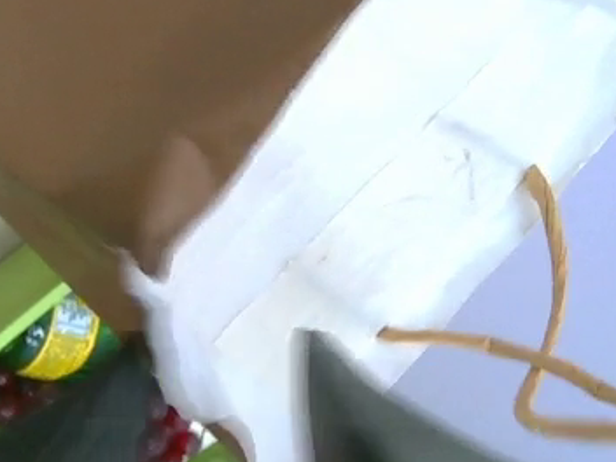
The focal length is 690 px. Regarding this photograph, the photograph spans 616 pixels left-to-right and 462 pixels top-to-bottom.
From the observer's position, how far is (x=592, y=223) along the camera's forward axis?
0.61 m

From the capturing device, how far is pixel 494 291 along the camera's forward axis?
591mm

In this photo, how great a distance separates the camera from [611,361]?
0.54m

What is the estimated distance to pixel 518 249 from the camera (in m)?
0.61

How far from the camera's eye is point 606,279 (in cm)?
57.6

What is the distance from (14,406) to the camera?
1.286 feet

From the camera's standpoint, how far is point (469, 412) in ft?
1.76

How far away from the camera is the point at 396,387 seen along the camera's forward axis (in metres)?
0.56

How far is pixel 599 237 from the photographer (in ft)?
1.97
